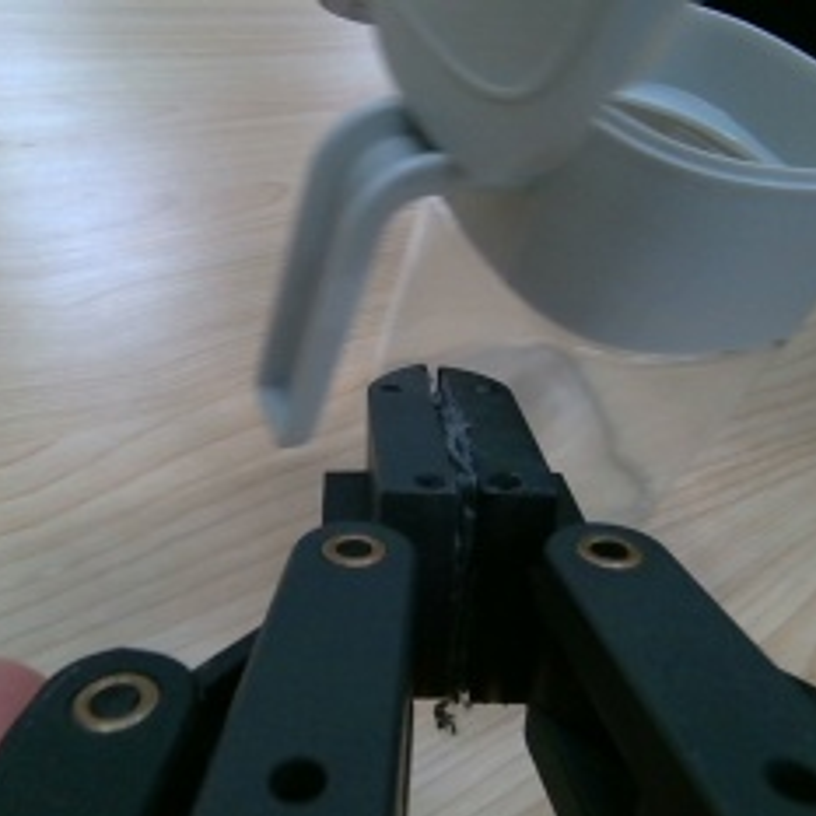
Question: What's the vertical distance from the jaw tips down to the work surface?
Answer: The drop is 68 millimetres.

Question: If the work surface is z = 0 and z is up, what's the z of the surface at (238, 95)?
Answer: It's 0 millimetres up.

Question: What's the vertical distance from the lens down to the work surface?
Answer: The camera is at 147 millimetres.

